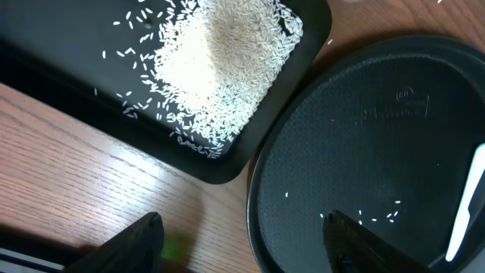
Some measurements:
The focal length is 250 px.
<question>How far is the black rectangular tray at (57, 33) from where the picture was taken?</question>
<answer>20.7 cm</answer>
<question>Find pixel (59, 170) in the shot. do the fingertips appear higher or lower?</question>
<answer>lower</answer>
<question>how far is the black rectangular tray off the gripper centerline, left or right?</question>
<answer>left 15.8 cm</answer>
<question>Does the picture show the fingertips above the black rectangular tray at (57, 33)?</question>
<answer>no</answer>
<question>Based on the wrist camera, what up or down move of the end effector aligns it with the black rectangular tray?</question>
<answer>up 6.0 cm</answer>
